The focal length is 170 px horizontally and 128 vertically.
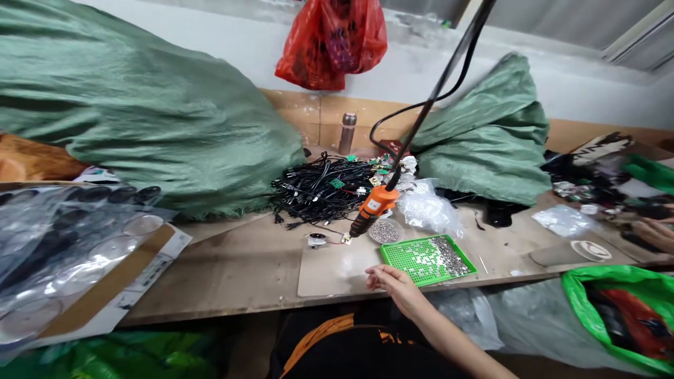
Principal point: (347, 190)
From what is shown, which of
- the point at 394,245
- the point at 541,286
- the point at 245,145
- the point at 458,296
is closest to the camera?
the point at 245,145

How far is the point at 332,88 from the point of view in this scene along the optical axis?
2.161ft

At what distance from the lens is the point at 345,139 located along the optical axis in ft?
2.75

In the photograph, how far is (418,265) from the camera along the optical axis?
493 mm

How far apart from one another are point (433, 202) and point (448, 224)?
111mm

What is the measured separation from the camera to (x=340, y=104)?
2.492 ft

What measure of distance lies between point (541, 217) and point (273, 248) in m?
1.11

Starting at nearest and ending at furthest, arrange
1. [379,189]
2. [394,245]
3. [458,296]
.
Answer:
[379,189] → [394,245] → [458,296]

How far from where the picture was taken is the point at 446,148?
0.71 m

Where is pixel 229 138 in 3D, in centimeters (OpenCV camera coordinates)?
(-30.4, -17.8, 43.1)

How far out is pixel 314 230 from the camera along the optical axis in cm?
55.0

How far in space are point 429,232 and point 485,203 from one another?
0.36m

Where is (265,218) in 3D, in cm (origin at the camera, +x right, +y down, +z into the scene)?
(-27.3, 12.6, 56.2)

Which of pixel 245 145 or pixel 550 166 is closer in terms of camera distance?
pixel 245 145

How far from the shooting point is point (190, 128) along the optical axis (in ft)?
1.19

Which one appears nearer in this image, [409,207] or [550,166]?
[409,207]

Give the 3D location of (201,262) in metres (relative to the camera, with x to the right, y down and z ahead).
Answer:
(-0.384, 0.252, 0.440)

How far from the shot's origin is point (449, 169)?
0.67 metres

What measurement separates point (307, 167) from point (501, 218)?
81.4 cm

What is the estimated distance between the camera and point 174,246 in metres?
0.44

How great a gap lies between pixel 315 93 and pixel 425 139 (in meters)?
0.55

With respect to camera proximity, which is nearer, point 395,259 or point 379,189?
point 379,189

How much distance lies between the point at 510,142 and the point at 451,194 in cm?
32.9
